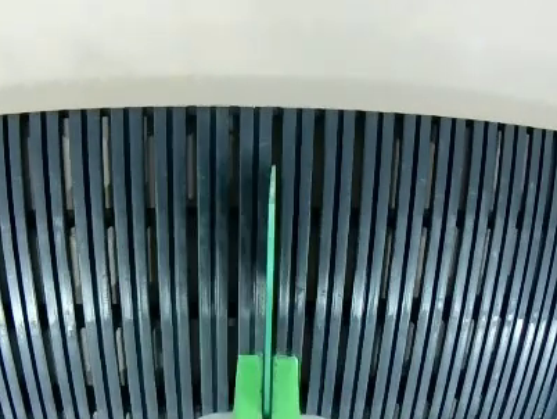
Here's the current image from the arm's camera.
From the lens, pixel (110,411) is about 20.1 centimeters away.
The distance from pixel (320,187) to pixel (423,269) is 5.8 centimeters.
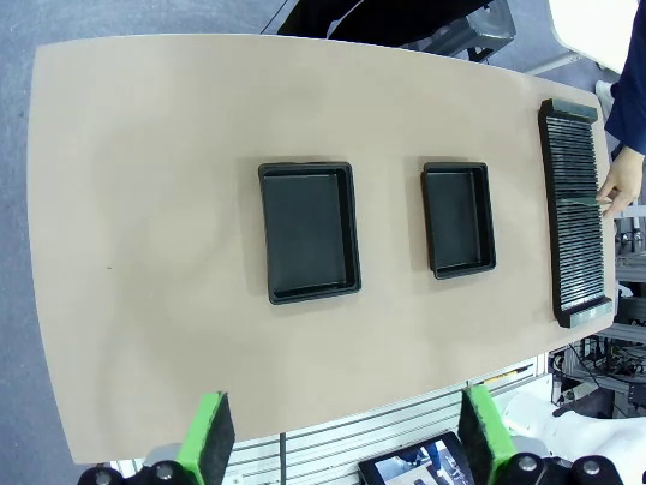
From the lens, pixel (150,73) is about 54.0 centimeters away.
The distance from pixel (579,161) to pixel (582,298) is 30.7 centimeters.
